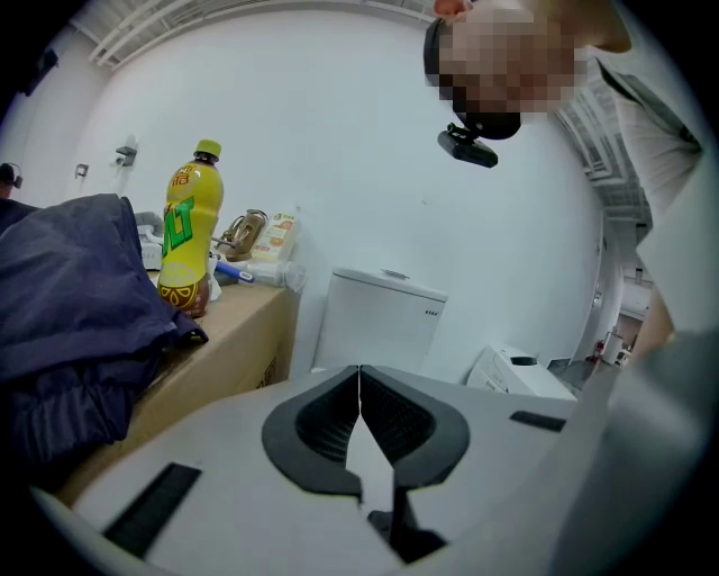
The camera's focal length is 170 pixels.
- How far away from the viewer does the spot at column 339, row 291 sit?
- 43.1 cm
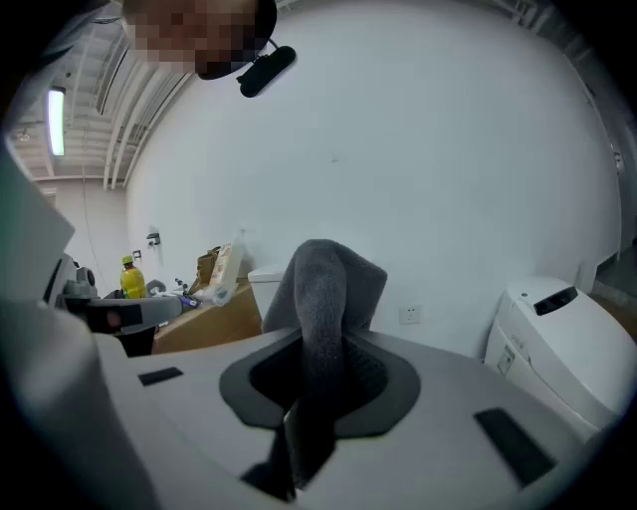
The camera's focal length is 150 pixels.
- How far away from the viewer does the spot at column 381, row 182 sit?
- 44.5 cm
